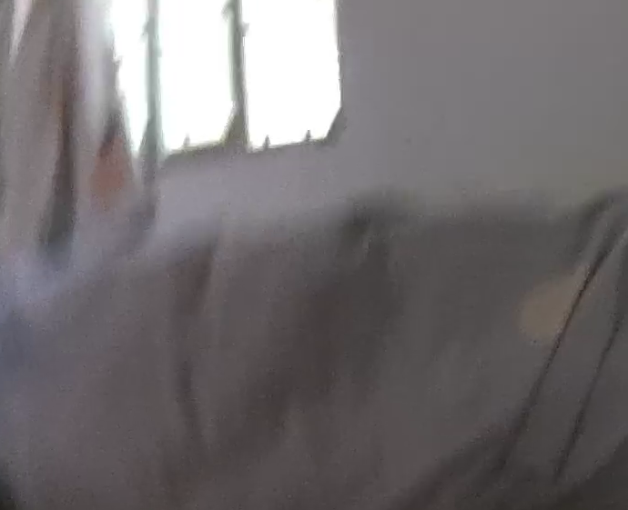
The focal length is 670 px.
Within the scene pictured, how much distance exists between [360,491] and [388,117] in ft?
2.766

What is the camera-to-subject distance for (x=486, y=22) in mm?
1212

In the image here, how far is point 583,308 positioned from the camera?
59.3 cm

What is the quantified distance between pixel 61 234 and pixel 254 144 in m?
0.455

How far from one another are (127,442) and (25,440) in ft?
0.400

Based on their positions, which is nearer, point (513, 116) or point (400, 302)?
point (400, 302)

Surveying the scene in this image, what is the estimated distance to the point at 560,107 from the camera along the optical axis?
1.169m

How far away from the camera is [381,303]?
637 millimetres

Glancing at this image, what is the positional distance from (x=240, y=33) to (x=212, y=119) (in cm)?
19.8

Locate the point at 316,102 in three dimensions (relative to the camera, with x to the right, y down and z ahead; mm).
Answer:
(-3, -308, 1355)

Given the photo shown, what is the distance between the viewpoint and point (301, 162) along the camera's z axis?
132.2cm

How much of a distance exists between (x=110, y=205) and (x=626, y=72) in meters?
1.046

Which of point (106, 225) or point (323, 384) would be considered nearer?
point (323, 384)

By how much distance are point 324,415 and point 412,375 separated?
0.287ft

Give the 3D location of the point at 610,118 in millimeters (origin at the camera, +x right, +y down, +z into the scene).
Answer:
(519, -264, 1140)

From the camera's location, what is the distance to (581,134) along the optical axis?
1.157m

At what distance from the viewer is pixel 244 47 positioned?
4.725 ft

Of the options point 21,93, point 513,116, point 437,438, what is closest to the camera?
point 437,438

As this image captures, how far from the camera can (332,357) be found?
24.53 inches

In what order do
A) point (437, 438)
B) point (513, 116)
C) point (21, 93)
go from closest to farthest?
point (437, 438) < point (513, 116) < point (21, 93)

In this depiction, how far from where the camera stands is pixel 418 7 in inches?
49.32

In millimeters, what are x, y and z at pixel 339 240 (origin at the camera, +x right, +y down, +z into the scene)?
(23, -14, 645)

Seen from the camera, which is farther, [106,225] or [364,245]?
[106,225]
